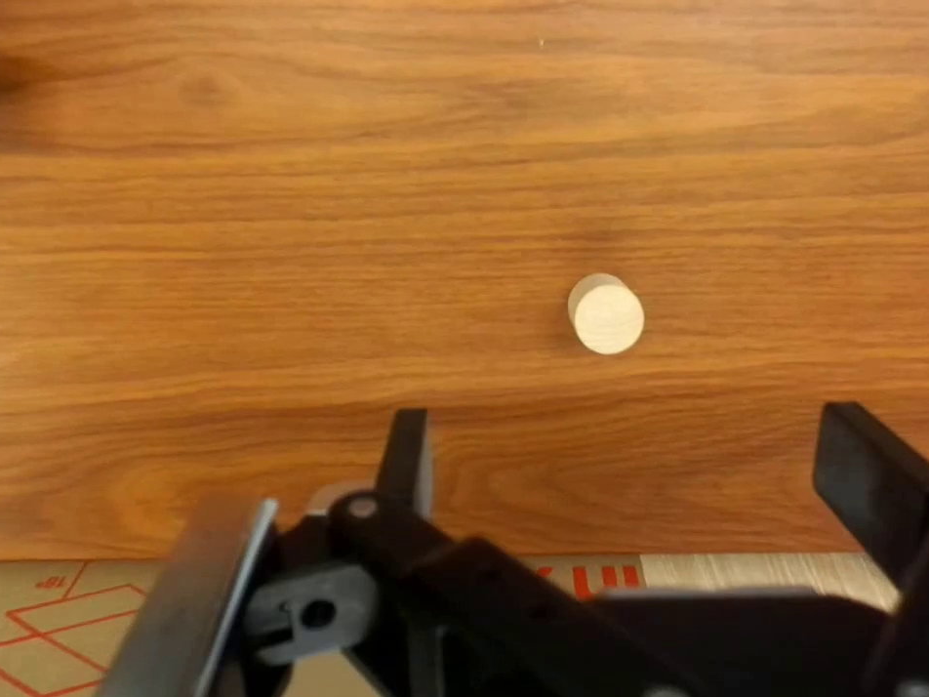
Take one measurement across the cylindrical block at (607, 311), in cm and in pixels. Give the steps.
Physical span ≈ 3.0 cm
Edges: (574, 329), (637, 297)
Span in the image = √((637 - 574)² + (329 - 297)²) = 71 px
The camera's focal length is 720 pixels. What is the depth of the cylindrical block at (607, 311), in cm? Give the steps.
Distance = focal length · physical span / span in the image = 720 · 3.0 / 71 = 30.4 cm
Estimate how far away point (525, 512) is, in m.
0.368
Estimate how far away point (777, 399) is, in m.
0.348
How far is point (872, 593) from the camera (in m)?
0.353
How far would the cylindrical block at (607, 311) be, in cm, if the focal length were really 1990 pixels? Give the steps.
Distance = focal length · physical span / span in the image = 1990 · 3.0 / 71 = 84.1 cm
